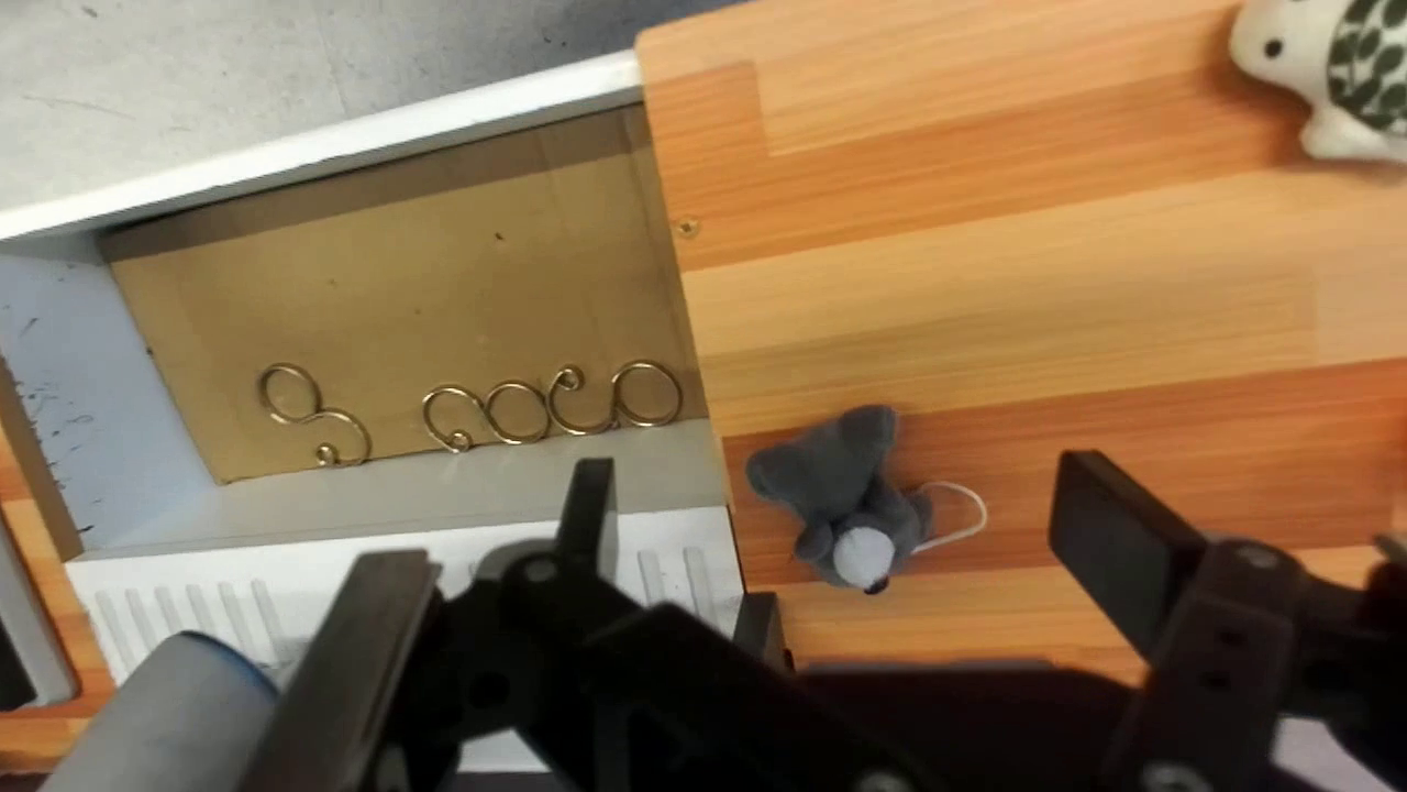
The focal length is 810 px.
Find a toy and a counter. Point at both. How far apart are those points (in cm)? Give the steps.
Toy: pixel (831, 495), depth ≈ 27.5 cm
Counter: pixel (990, 297), depth ≈ 25.6 cm
Gap across the image ≈ 8.1 cm
Depth gap = 27.5 - 25.6 = 1.9 cm
Distance = √(gap across the image² + depth gap²) = √(8.1² + 1.9²) = 8.3 cm
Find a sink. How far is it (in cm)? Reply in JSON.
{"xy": [297, 573], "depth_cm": 35.3}
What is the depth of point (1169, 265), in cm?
24.4
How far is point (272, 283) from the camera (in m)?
0.409
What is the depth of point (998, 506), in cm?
28.0
